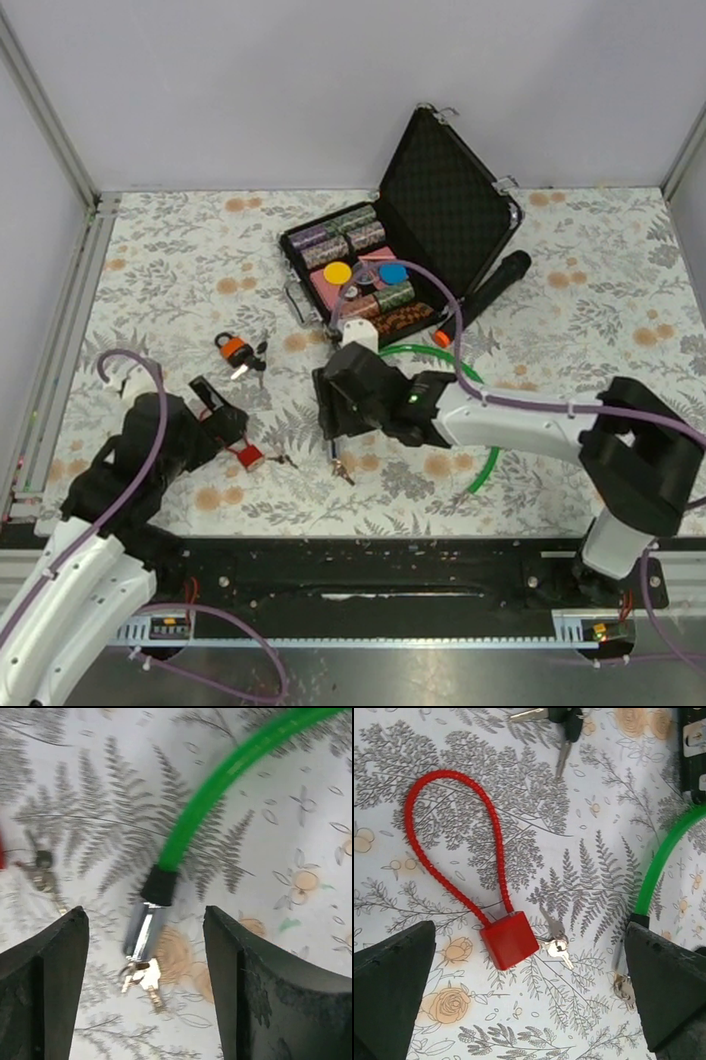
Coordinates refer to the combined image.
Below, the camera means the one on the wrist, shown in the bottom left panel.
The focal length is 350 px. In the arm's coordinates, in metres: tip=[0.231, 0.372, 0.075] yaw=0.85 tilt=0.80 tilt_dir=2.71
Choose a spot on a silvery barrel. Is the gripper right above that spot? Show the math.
Silvery barrel: pixel (145, 928)
Going straight down, the gripper lands at: (172, 893)
Error right in the picture ≈ -0.016 m
Error up in the picture ≈ -0.021 m
Picture right, in the arm's axes = (cos(yaw), sin(yaw)) = (cos(0.85), sin(0.85)) = (0.660, 0.751)
Picture up, in the arm's axes = (-sin(yaw), cos(yaw)) = (-0.751, 0.660)
Move = error right × picture right + error up × picture up = -0.016 × (0.660, 0.751) + (-0.021) × (-0.751, 0.660) = (0.005, -0.026) m
Goal = tip + move = (0.231, 0.372) + (0.005, -0.026) = (0.236, 0.346) m
Distance to move = √(0.005² + (-0.026)²) = 0.026 m
Lined up (within 0.02 m)? 0.026 ≥ 0.02, so no
